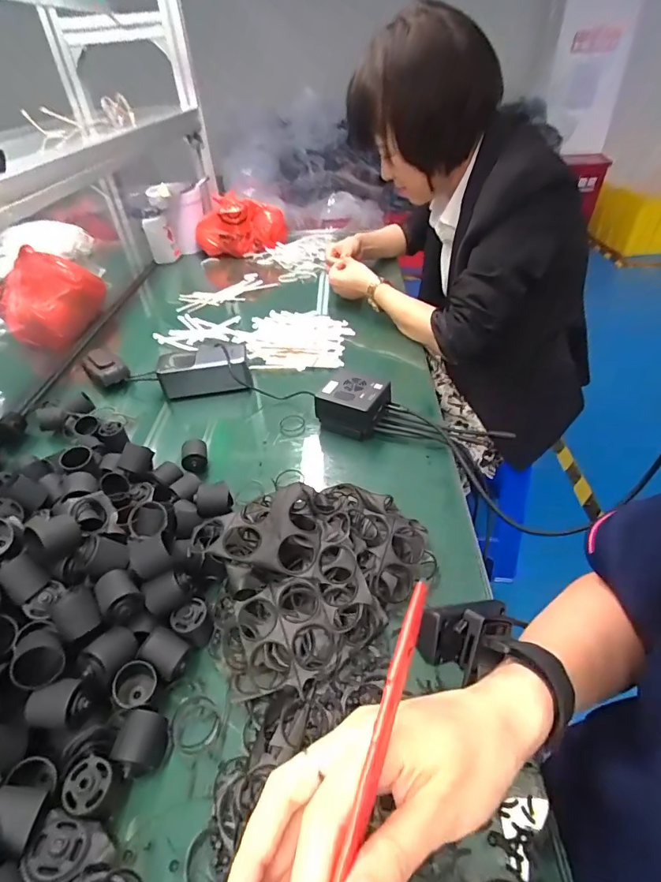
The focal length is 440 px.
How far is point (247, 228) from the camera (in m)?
1.043
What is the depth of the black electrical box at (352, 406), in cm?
57.5
